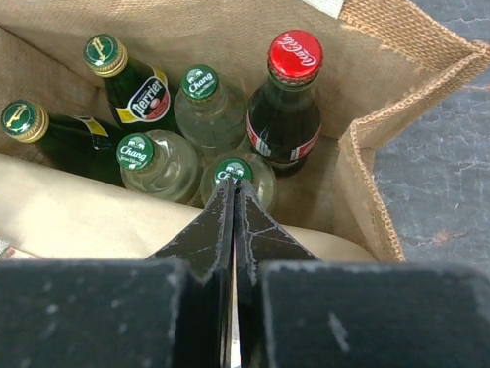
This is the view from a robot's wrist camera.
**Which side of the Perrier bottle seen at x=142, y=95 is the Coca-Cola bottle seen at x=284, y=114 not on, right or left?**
left

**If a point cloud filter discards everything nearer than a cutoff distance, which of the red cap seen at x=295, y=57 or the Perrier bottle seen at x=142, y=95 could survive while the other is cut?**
the Perrier bottle

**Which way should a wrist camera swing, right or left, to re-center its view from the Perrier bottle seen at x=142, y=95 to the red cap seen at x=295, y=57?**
right

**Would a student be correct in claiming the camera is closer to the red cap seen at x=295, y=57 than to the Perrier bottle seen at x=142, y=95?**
yes

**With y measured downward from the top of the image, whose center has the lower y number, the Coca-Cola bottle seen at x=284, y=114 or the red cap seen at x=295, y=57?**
the red cap

